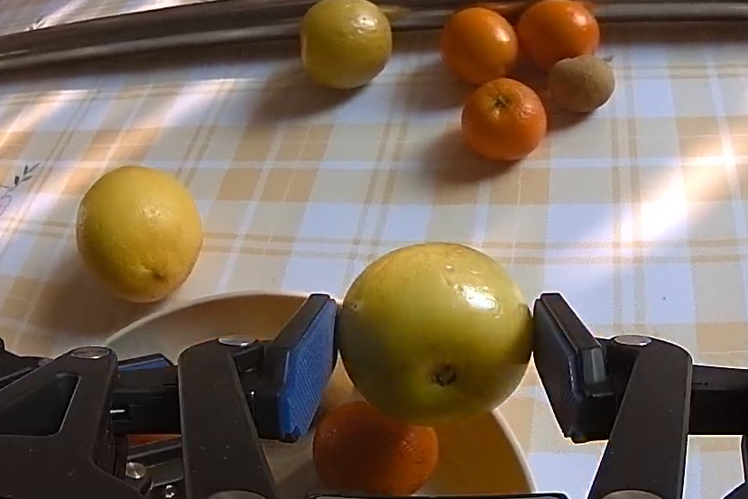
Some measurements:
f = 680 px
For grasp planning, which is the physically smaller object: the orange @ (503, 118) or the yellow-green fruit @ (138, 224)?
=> the orange
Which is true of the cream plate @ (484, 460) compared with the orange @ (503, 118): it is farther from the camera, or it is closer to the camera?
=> closer
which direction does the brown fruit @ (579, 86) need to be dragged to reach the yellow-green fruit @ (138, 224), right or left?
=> left
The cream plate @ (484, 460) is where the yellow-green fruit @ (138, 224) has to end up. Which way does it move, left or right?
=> right
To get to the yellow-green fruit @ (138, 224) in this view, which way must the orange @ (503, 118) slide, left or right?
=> left
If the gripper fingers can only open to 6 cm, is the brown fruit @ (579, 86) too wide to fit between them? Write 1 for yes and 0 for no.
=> 0
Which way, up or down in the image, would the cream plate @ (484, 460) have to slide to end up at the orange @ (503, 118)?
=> up
